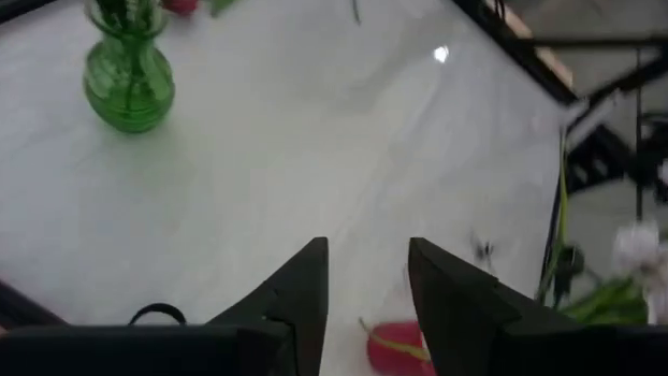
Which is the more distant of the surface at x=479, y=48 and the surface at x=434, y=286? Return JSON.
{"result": "surface at x=479, y=48"}
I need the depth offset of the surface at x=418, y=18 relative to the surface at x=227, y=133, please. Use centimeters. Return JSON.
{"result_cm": 26.1}
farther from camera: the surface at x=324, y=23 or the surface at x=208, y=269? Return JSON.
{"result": "surface at x=324, y=23"}
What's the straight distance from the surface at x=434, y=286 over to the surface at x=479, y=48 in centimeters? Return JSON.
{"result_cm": 76.8}
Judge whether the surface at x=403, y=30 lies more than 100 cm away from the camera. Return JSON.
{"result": false}
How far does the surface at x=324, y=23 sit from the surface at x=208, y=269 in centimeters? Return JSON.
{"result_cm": 40.7}
